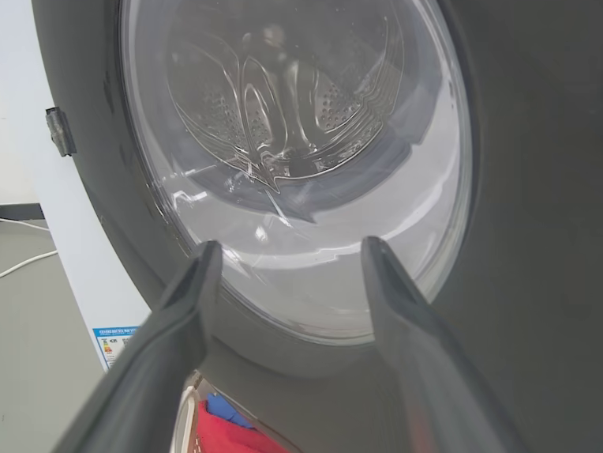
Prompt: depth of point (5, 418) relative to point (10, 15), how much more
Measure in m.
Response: About 0.257 m.

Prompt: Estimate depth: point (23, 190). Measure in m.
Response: About 1.050 m.

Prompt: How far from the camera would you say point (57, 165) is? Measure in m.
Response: About 0.425 m.

